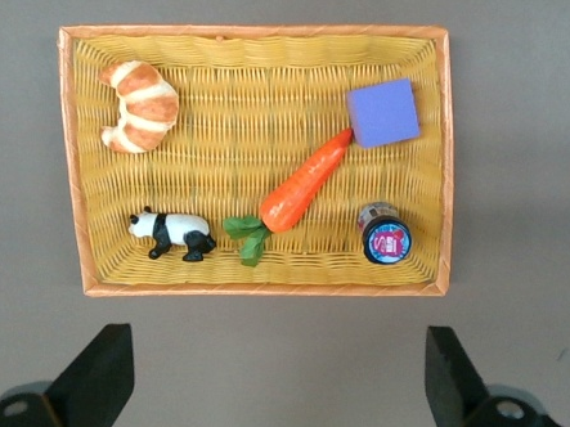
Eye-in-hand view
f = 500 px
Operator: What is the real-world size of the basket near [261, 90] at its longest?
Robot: 40 cm
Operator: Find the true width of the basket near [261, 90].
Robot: 28 cm
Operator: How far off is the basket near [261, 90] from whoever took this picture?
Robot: 57 cm
